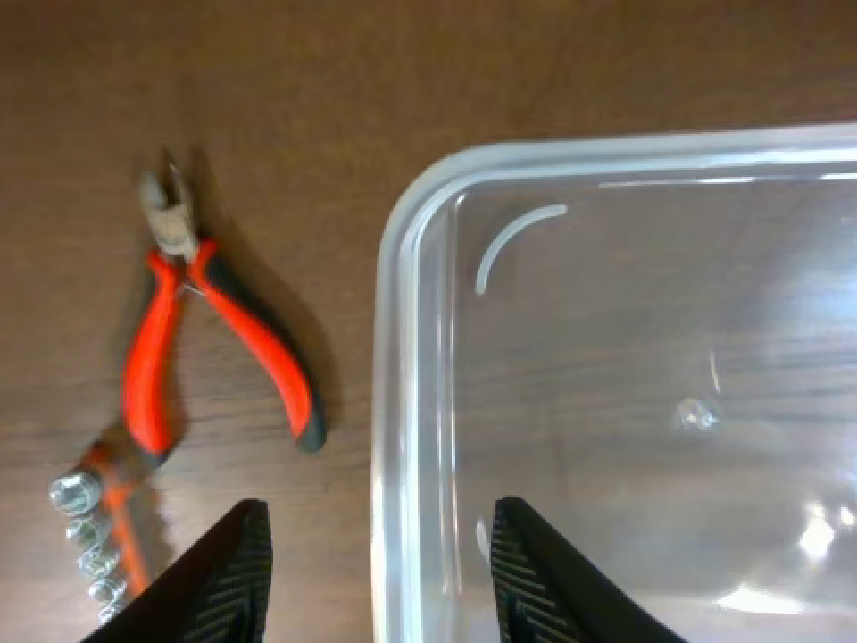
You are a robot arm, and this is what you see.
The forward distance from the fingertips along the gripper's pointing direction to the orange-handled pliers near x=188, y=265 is 116 mm.
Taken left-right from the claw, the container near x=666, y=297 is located 93 mm right.
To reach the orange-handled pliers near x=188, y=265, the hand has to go left.
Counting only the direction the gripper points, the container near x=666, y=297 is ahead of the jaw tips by 104 mm.
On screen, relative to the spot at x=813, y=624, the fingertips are higher.
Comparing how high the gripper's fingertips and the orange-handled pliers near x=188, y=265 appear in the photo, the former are lower.
